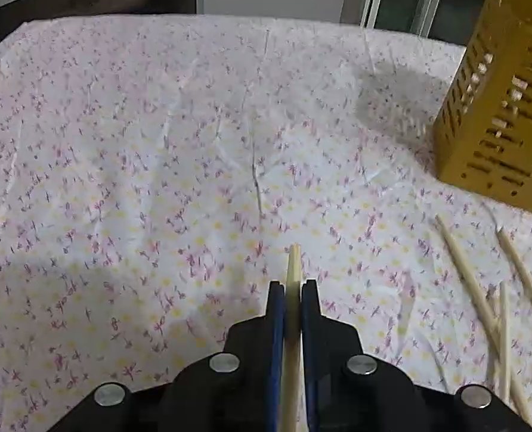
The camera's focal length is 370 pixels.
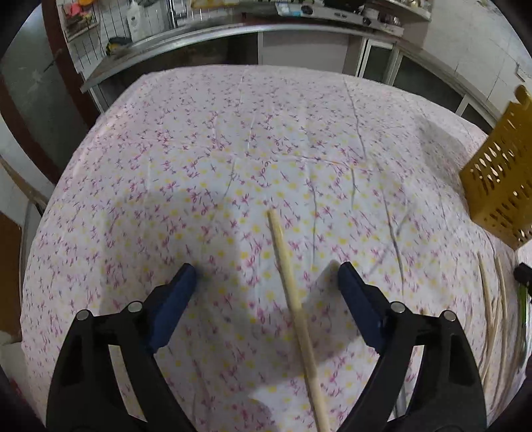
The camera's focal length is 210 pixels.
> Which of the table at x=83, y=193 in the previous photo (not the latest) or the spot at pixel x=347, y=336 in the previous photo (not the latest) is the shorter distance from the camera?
spot at pixel x=347, y=336 in the previous photo (not the latest)
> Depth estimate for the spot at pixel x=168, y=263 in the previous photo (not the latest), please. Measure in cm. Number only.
18.8
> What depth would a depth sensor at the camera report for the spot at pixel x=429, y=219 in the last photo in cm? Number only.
13.1
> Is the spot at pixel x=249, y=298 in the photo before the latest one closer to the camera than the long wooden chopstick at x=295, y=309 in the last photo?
no
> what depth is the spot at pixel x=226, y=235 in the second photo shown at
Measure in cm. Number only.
12.3
